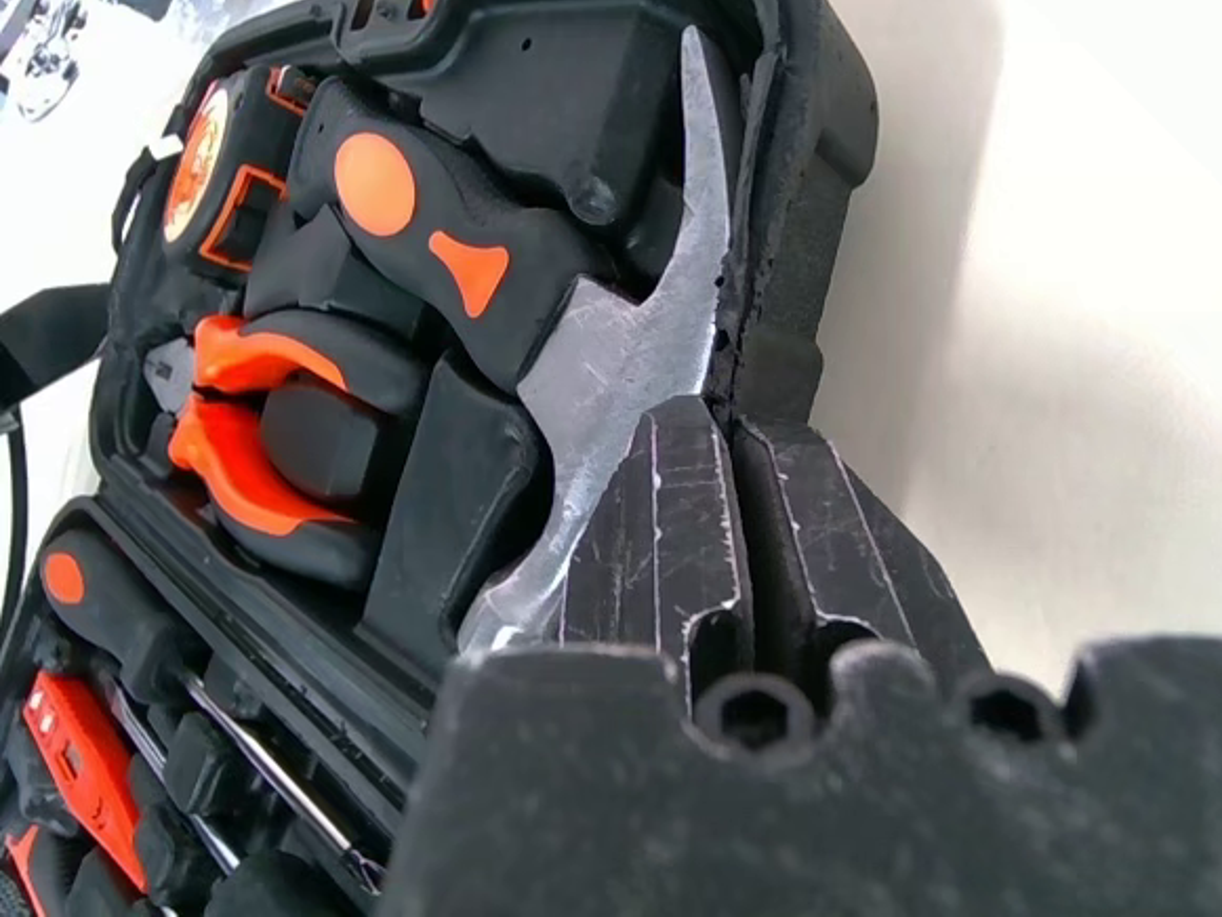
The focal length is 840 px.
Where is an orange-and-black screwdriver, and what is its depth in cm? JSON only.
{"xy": [497, 263], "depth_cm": 15.0}
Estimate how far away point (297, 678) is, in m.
0.16
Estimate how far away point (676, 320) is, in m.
0.12
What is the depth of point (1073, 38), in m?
0.12
